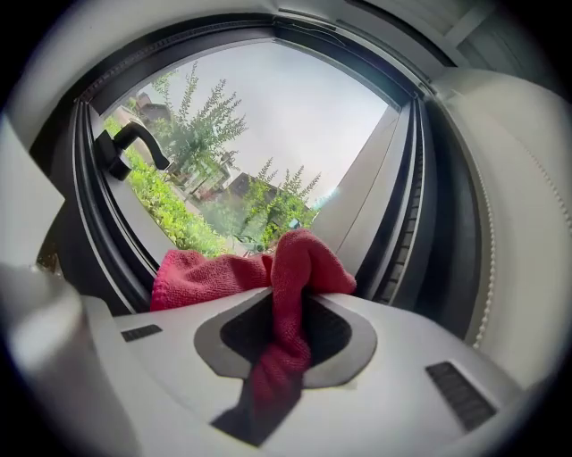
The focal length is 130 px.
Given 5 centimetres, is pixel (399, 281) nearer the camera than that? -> no
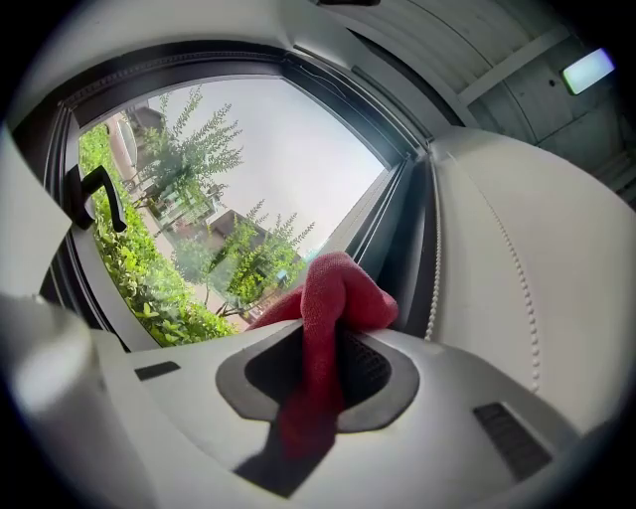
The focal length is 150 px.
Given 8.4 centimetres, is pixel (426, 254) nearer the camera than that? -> no
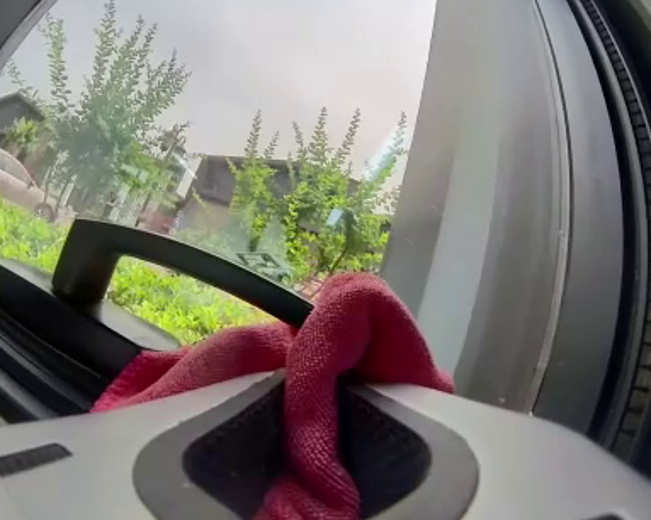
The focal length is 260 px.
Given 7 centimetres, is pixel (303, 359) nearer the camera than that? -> no
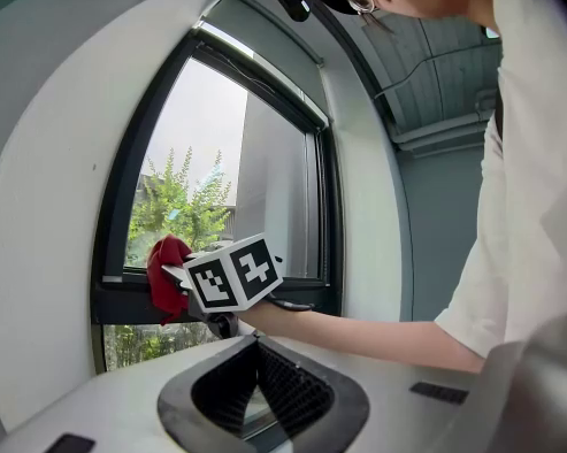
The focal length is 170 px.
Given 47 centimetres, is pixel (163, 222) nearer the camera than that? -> yes
